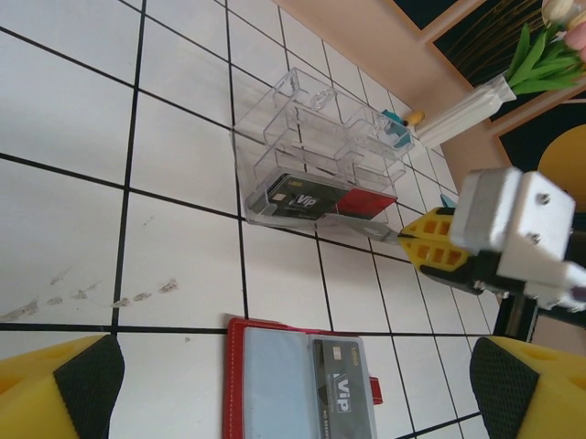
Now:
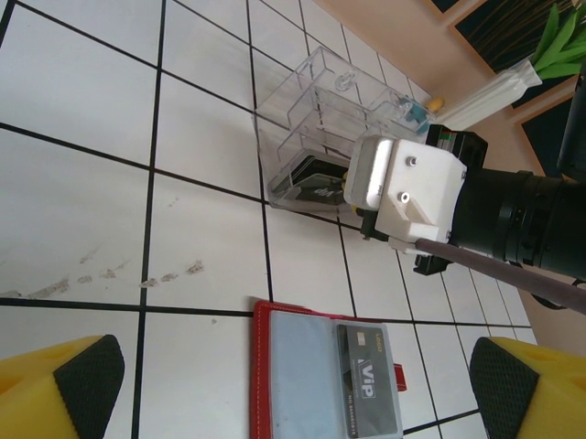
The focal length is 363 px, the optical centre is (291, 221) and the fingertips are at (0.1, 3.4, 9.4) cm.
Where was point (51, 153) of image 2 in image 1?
[23, 174]
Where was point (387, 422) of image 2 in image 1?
[362, 435]
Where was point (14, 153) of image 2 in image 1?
out of view
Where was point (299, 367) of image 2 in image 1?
[274, 383]
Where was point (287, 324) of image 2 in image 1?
[261, 340]
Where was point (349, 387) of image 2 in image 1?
[324, 402]
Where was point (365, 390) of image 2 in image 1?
[341, 405]
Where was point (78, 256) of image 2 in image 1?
[48, 277]
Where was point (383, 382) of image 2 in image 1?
[358, 396]
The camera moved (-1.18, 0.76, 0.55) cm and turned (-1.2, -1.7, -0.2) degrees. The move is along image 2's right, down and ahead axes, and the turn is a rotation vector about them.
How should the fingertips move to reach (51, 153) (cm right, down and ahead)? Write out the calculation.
Match in image 1: (23, 174)
Lens distortion: small, but there's too little parallax to triangulate reliably
Estimated depth ≈ 21.7 cm
Right of the camera ≈ -14.5 cm
Down from the camera ≈ -4.1 cm
From the fingertips = (right, down, depth) - fingertips = (-14.5, -4.1, 21.7) - (0.1, 3.4, 9.4) = (-14.6, -7.5, 12.3) cm
Would closing now pinch that exact spot? no
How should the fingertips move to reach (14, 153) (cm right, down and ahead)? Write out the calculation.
Match in image 1: out of view, so can't triangulate
Estimated depth ≈ 20.4 cm
Right of the camera ≈ -15.8 cm
Down from the camera ≈ -3.9 cm
From the fingertips = (right, down, depth) - fingertips = (-15.8, -3.9, 20.4) - (0.1, 3.4, 9.4) = (-15.9, -7.3, 11.0) cm
Would closing now pinch that exact spot? no
